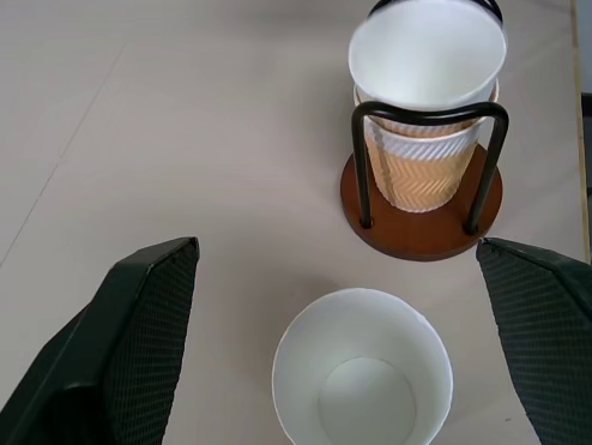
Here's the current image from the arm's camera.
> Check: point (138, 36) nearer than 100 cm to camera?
Yep
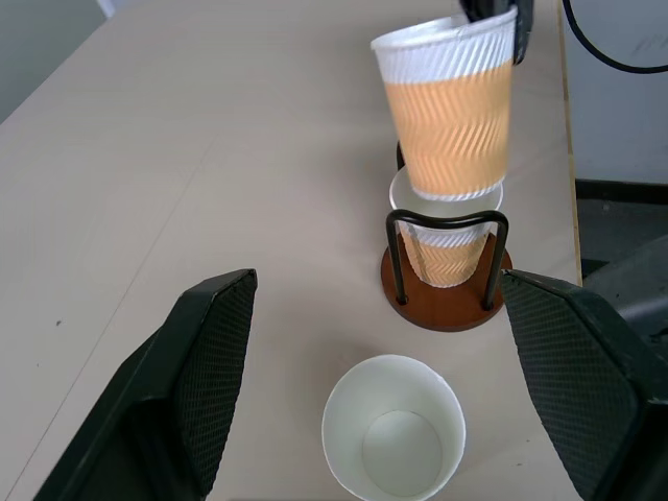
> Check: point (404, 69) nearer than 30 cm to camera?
Yep
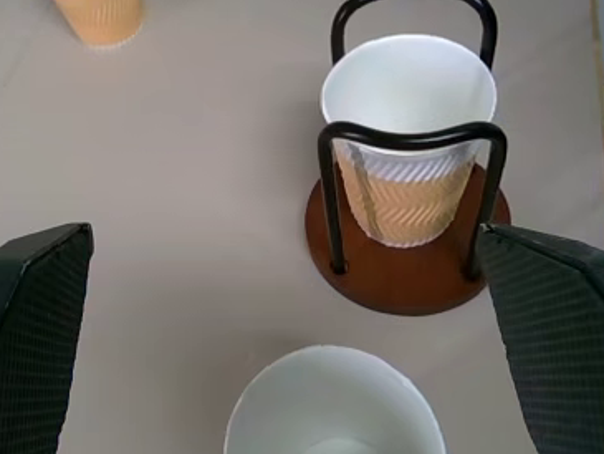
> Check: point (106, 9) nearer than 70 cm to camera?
Yep
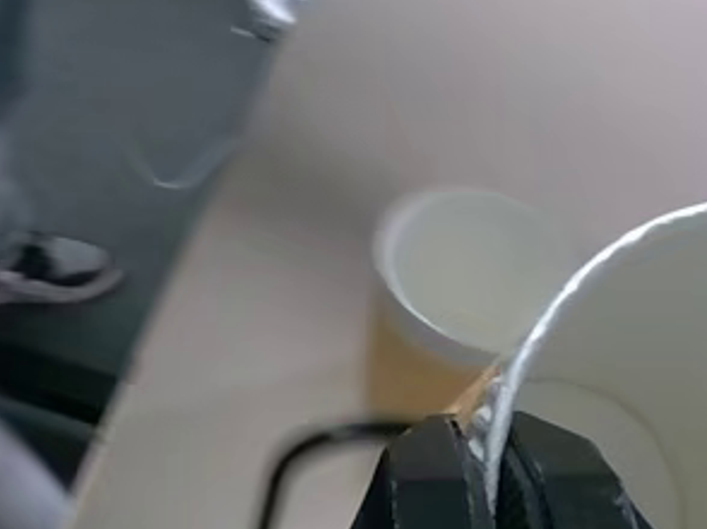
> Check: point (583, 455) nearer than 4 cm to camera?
Nope
